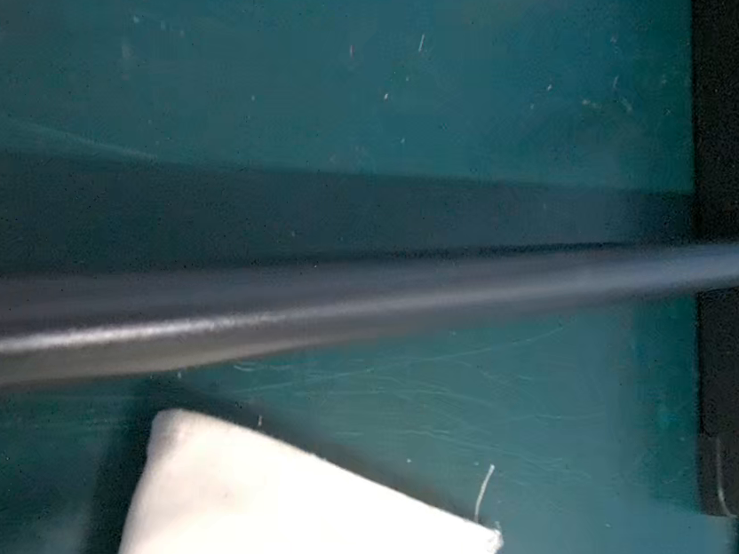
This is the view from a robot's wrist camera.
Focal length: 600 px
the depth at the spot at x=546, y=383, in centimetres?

23 centimetres

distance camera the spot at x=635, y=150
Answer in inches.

11 inches

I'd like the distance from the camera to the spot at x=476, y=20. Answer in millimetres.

215 millimetres

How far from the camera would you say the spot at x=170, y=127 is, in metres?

0.14 metres

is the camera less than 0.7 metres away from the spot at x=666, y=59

yep

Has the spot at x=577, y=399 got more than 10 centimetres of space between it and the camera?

yep

